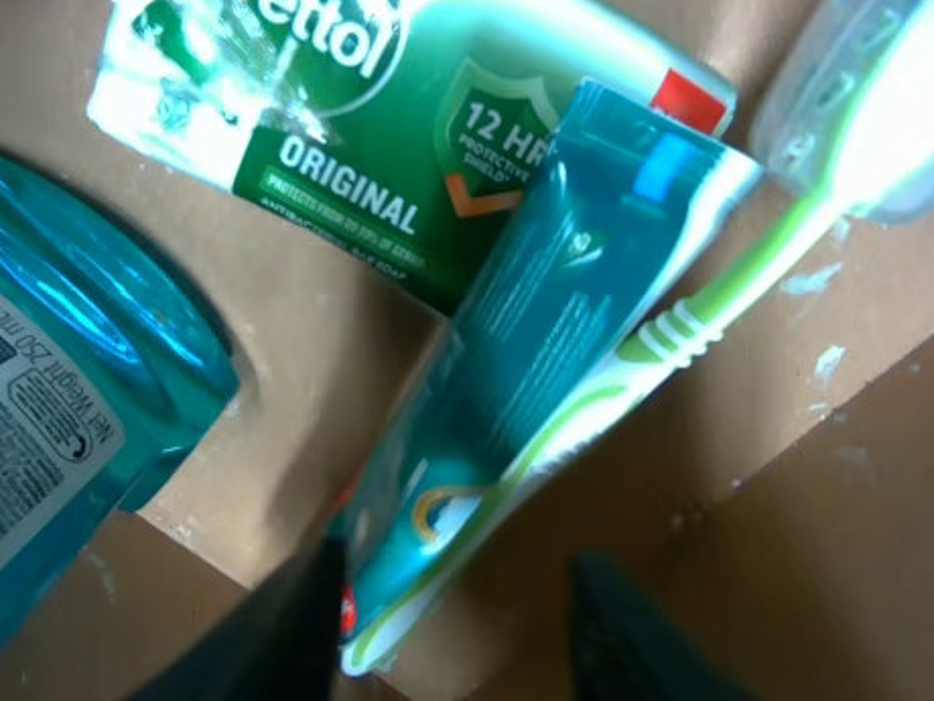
Camera distance of the teal bottle in millimetres?
86 mm.
To aim at the teal bottle, where should the TCP go, across and up or down in millimetres?
Left: 56 mm, up: 29 mm.
